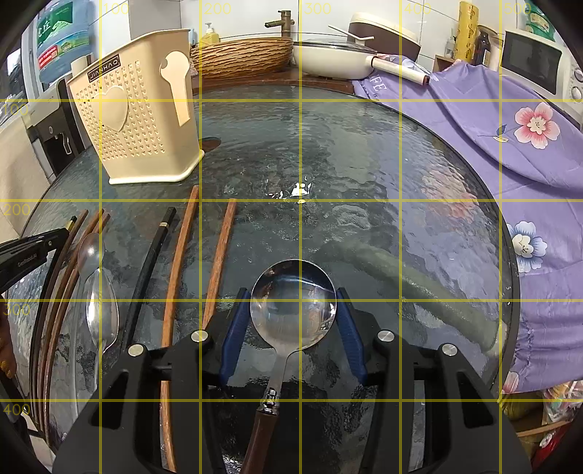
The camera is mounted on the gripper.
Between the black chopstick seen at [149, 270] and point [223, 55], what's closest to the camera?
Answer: The black chopstick seen at [149, 270].
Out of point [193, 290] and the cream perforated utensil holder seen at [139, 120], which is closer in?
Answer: Point [193, 290].
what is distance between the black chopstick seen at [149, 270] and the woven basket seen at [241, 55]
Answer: About 70.3 cm.
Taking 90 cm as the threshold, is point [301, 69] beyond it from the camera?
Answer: Nope.
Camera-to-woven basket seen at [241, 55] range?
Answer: About 52.1 cm.
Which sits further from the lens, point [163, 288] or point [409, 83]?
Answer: Point [409, 83].
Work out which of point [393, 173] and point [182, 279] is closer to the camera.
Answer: Point [182, 279].
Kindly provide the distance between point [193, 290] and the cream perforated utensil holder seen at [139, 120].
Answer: About 16.8 cm.
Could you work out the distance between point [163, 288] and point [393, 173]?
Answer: About 24.5 cm.
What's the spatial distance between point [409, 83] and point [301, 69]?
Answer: About 35.6 cm.
